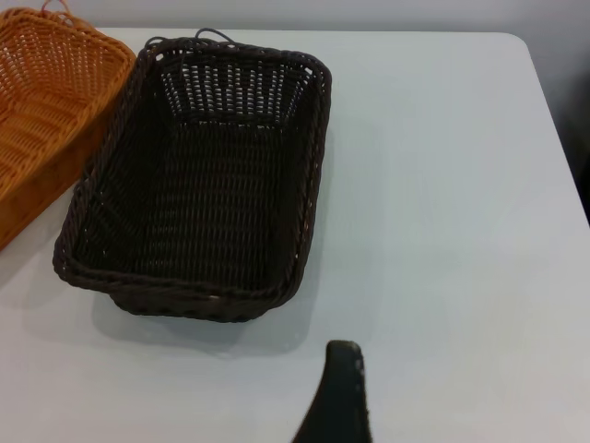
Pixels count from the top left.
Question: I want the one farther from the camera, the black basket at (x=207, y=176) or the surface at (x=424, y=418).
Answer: Looks like the black basket at (x=207, y=176).

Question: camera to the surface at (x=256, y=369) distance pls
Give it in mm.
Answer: That's 490 mm.

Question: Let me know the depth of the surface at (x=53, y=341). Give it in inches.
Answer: Estimated at 19.8 in.

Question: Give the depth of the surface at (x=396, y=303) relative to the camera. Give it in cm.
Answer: Close to 52.7 cm.

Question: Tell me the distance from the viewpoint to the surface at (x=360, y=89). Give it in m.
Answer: 0.691 m, roughly.

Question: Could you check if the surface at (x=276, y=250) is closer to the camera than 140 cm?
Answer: yep

